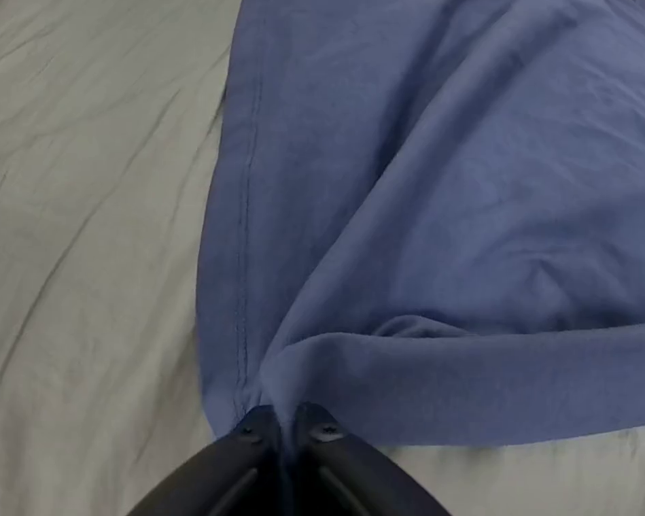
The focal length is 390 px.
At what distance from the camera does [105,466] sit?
0.369 ft

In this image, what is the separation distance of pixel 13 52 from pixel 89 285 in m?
0.255

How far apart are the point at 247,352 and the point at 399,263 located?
0.067 meters

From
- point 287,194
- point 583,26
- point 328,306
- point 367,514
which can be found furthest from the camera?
point 583,26

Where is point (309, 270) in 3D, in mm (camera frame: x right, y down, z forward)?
(-5, 5, 148)

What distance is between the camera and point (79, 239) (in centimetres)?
15.1

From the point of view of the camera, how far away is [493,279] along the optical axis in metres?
0.151

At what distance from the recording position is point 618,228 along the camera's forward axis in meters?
0.162

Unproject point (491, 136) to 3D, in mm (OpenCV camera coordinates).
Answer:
(87, -61, 182)

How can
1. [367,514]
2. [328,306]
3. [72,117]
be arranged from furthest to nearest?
[72,117], [328,306], [367,514]

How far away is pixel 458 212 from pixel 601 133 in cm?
13.2

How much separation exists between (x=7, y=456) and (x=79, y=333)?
0.064 m

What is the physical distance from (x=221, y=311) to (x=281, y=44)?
6.41 inches

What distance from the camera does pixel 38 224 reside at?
153mm

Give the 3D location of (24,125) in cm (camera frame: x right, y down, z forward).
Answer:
(-18.5, -8.3, 18.3)

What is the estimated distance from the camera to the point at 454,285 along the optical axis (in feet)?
0.492

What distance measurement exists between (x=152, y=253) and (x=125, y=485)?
92mm

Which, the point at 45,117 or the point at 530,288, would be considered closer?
the point at 530,288

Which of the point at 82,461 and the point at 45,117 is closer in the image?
the point at 82,461

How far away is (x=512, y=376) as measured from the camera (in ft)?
0.400

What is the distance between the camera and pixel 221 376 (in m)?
0.127

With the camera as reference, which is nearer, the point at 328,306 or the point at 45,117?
the point at 328,306

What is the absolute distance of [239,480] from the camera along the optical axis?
0.072 metres
